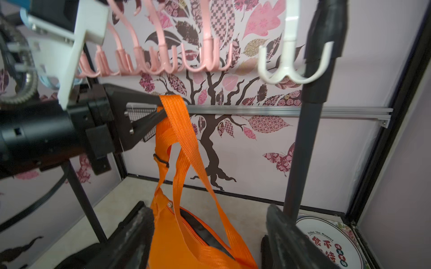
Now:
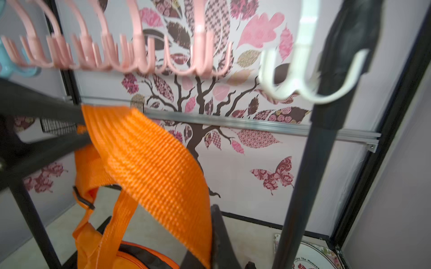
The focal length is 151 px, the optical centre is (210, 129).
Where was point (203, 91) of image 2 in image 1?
[213, 83]
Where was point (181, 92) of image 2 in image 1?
[193, 86]
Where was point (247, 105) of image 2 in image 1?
[256, 93]
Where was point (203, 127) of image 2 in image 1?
[216, 117]
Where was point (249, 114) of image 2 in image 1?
[258, 101]
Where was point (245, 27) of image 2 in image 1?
[250, 17]
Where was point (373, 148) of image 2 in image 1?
[385, 124]
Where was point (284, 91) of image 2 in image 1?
[277, 78]
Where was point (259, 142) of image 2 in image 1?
[270, 127]
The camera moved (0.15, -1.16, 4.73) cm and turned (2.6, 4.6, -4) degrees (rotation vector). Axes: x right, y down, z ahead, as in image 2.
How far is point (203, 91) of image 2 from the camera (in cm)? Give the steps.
In image 1: (213, 83)
Lens distortion: small
With the camera's turn undone = (213, 83) rotated by (-2.6, -4.6, 4) degrees = (204, 90)
Parallax in x = 204 - 203 = 1 px, too small to triangulate
Depth by eye ≈ 58.7 cm
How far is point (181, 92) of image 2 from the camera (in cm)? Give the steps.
In image 1: (193, 86)
Lens distortion: small
With the camera's turn undone = (193, 86) rotated by (-2.6, -4.6, 4) degrees = (184, 91)
Parallax in x = 184 - 181 = 3 px, too small to triangulate
Depth by eye ≈ 60.6 cm
